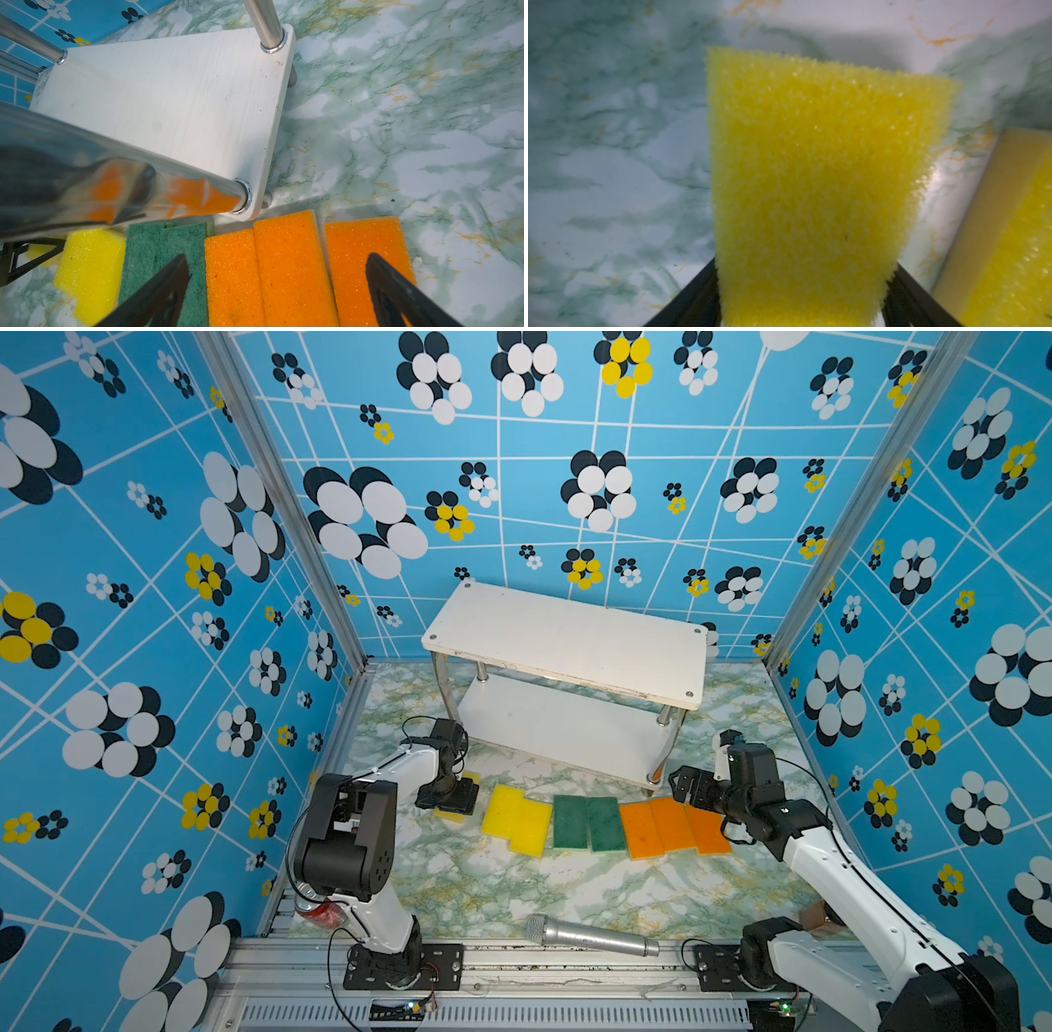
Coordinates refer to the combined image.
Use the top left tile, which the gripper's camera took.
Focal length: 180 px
Robot, how far forward along the gripper's axis is the orange sponges at 283,269 from your fingertips? Tell me briefly.
5.7 centimetres from the fingertips.
how far is the orange sponges at 283,269 off the gripper centerline, left or right? Answer in a sentence.
It comes to 0.9 centimetres right.
wrist cam says up or down from the gripper's centerline for the orange sponges at 283,269? Tell me briefly.
Down.
